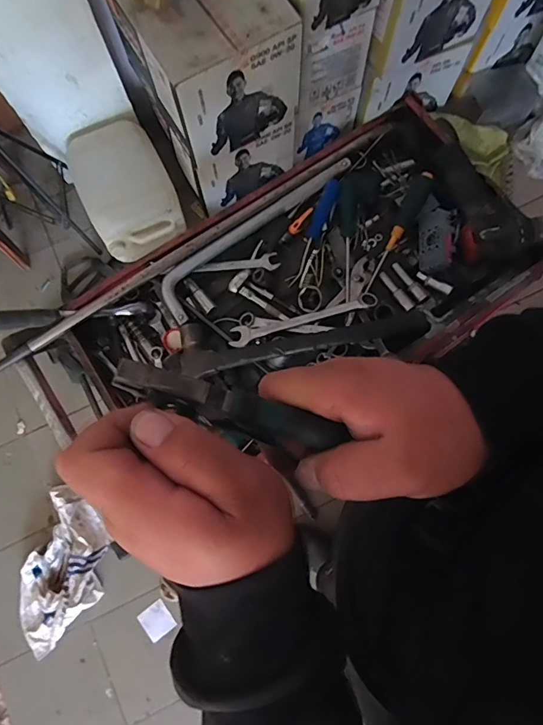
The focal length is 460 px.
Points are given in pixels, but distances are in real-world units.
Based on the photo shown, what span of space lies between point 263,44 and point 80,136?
0.736m

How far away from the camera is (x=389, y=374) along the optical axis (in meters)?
0.255

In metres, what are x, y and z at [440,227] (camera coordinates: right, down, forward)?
(0.265, -0.212, 0.725)

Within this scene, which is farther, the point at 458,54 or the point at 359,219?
the point at 458,54

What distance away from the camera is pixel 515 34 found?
4.977 ft

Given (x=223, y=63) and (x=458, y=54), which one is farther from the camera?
(x=458, y=54)

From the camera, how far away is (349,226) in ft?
2.473

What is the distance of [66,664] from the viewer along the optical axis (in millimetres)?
1339

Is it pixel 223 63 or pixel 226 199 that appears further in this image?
pixel 226 199

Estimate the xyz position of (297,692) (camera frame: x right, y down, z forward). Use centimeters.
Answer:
(1.3, 17.2, 23.7)

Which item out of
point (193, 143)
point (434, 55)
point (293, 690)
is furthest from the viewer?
point (434, 55)

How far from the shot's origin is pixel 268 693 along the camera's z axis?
0.230m

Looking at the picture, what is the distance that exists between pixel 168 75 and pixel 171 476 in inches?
45.12

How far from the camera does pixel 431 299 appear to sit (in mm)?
737

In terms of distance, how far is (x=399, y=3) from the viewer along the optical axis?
1.200 m

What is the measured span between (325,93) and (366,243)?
0.917 meters

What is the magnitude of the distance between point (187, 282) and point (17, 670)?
4.259ft

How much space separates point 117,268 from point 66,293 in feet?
0.666

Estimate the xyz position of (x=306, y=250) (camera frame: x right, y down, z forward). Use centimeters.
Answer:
(5.8, -18.7, 76.6)

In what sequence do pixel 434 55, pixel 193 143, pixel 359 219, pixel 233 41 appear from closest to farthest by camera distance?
pixel 359 219, pixel 233 41, pixel 193 143, pixel 434 55

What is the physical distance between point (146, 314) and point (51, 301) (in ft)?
3.301

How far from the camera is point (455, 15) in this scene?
4.337 feet

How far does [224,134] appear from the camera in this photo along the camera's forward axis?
4.169 feet
